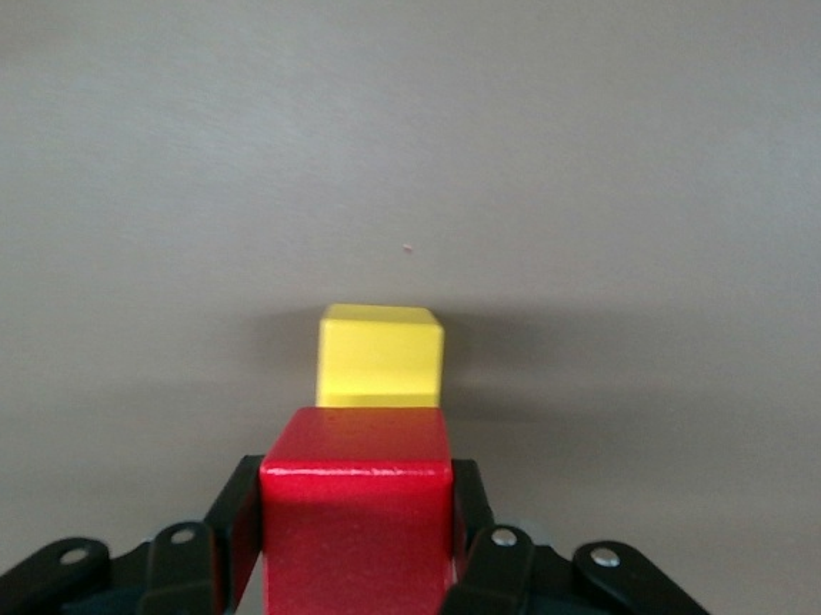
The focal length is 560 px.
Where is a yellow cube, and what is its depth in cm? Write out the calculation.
Position in the image: (380, 353)
Endpoints: (319, 356), (441, 356)
Size in pixels = 441 - 319 = 122 px
True size ≈ 5.2 cm
Distance = focal length * true size / size in pixels = 560 * 5.2 / 122 = 23.9 cm
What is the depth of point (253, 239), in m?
0.27
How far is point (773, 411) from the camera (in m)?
0.30
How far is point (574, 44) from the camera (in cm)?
26.8
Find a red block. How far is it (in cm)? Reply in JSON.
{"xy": [357, 500], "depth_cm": 14.2}
